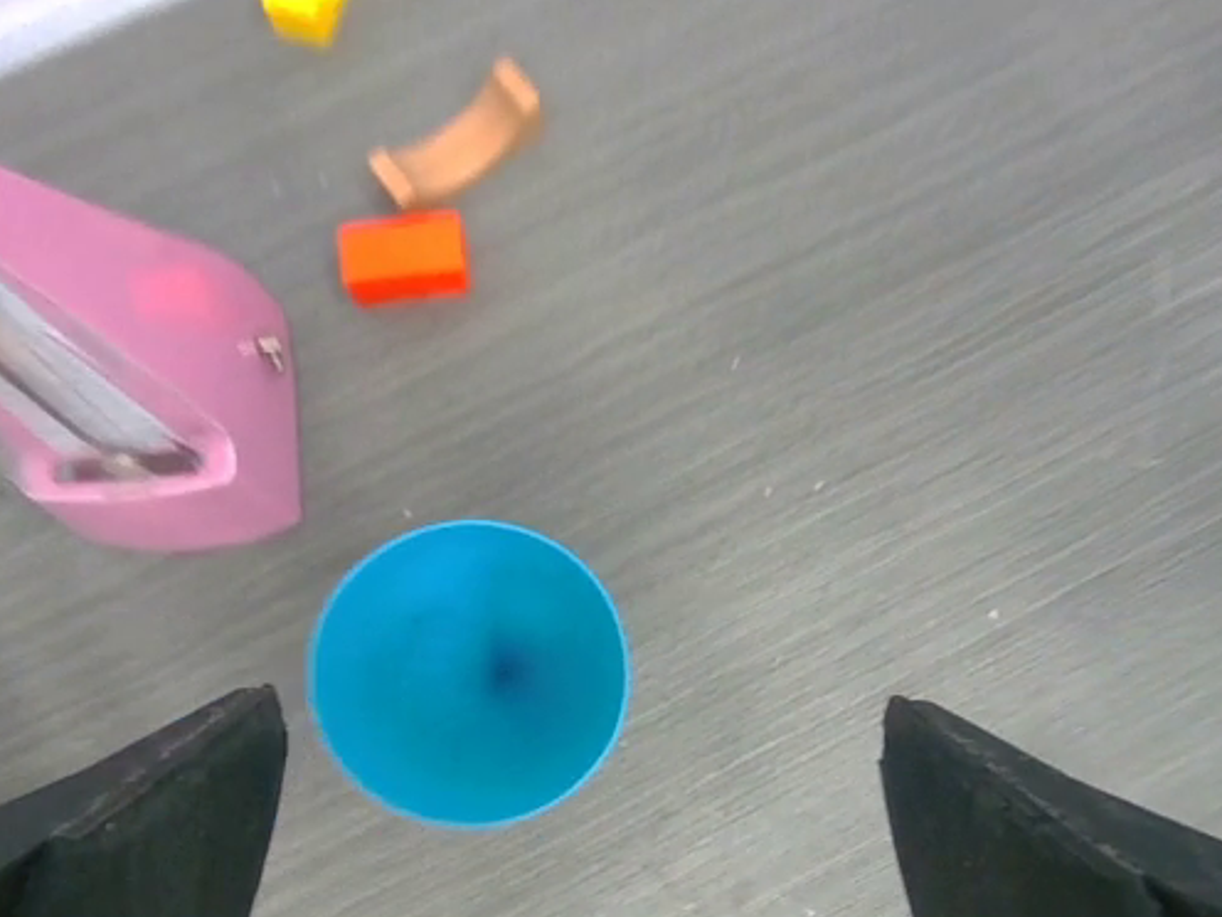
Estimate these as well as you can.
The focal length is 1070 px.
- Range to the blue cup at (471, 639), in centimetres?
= 36.3
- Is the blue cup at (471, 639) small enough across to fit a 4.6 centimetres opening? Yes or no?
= no
